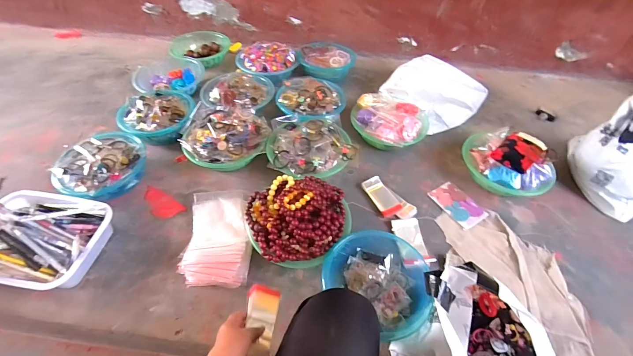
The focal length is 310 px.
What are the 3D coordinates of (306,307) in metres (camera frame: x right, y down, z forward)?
(-0.017, 0.207, 0.499)

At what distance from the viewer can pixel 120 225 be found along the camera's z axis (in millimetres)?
806

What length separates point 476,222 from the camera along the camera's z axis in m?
0.83

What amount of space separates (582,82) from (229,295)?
5.376 ft

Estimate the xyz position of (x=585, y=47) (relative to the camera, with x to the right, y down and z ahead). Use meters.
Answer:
(1.099, -0.535, 1.281)

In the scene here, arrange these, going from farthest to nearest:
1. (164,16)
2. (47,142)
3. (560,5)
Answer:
(164,16) > (560,5) > (47,142)

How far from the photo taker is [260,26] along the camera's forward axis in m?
1.34

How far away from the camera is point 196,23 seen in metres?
1.37

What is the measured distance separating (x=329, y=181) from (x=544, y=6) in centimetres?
107.6

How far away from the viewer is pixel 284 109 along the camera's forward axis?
3.321 feet

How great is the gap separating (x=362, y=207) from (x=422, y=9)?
89.8 centimetres

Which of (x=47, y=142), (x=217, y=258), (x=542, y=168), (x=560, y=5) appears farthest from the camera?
(x=560, y=5)

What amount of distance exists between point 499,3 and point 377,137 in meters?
0.80

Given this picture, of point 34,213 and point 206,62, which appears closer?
point 34,213

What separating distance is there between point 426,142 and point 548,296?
53.9 cm

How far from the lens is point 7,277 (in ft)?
2.10

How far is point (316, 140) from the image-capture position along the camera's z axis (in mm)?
884

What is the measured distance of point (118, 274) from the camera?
2.312 ft

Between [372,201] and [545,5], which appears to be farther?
[545,5]

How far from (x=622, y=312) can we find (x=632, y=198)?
35.5 cm

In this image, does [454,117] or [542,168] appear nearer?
[542,168]

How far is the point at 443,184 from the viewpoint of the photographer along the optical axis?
90.9 cm

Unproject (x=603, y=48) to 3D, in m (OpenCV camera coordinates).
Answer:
(1.186, -0.537, 1.295)
